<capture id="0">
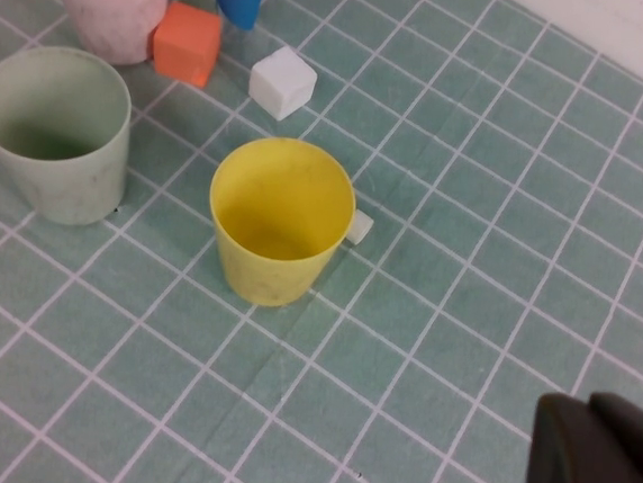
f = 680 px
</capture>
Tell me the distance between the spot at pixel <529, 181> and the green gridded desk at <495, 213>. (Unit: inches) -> 1.8 inches.
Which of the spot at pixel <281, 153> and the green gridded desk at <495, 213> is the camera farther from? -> The green gridded desk at <495, 213>.
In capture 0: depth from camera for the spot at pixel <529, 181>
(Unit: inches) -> 20.5 inches.
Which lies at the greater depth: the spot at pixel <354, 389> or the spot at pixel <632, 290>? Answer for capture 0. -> The spot at pixel <632, 290>.
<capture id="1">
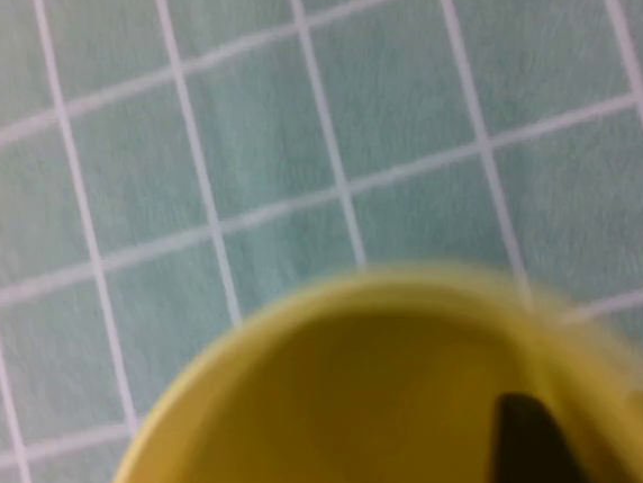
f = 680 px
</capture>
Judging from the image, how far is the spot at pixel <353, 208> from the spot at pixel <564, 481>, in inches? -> 5.0 inches.
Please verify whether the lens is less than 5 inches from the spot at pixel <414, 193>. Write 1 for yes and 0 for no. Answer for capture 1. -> 0
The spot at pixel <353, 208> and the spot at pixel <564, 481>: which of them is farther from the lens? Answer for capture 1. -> The spot at pixel <353, 208>.
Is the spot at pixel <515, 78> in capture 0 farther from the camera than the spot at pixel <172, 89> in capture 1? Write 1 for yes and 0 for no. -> 1
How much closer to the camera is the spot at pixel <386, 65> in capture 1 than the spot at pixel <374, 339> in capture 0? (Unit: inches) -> 8.9 inches.
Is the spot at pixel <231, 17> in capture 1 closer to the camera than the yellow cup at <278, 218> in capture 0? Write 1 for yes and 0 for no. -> 1
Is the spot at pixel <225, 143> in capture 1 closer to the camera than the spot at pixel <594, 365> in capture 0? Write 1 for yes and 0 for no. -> 1
